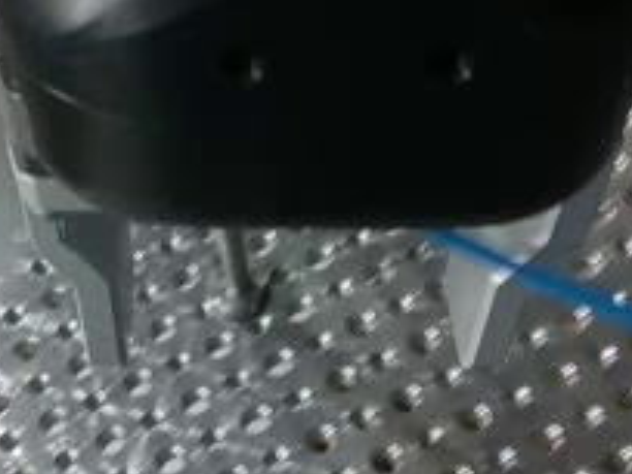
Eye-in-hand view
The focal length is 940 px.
* **depth at the thin post seen at (240, 271):** 290 millimeters
* **the spot at (574, 277) camera depth:** 299 millimeters
* **depth at the spot at (38, 320):** 302 millimeters
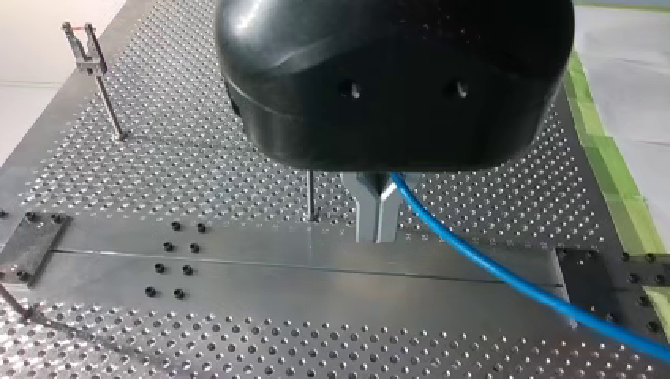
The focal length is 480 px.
* **depth at the spot at (149, 172):** 635 millimeters
* **the spot at (636, 204) camera depth:** 621 millimeters
* **depth at the spot at (49, 213):** 577 millimeters
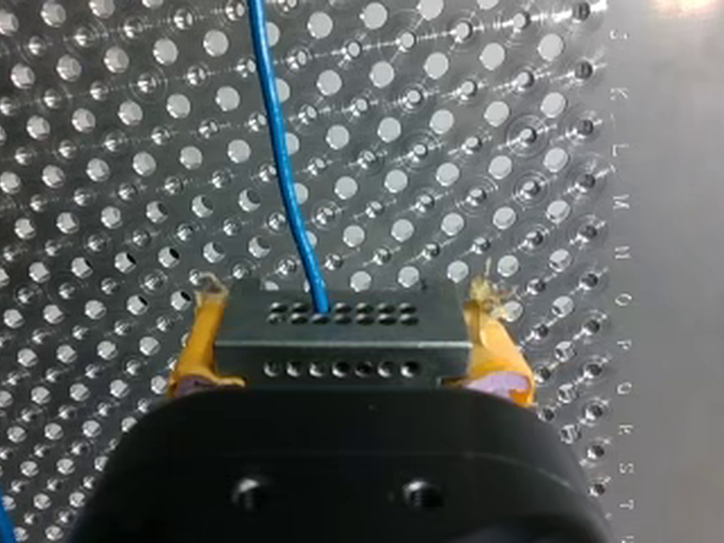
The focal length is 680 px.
* **depth at the spot at (406, 177):** 268 millimeters
* **the spot at (26, 356) camera depth:** 313 millimeters
* **depth at the spot at (720, 455):** 298 millimeters
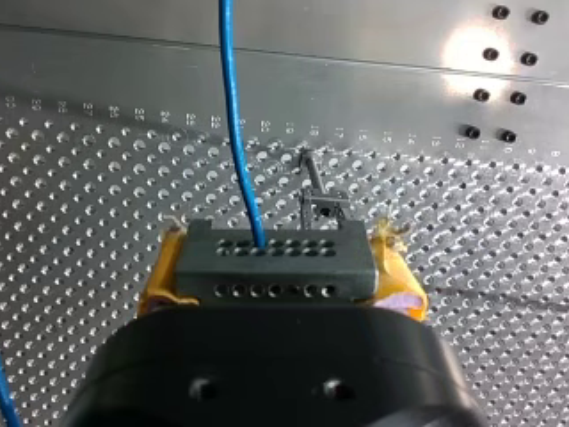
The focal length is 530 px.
* **depth at the grey connector seen at (271, 271):** 110 millimeters
* **the spot at (539, 303) camera depth:** 499 millimeters
* **depth at the spot at (242, 100):** 421 millimeters
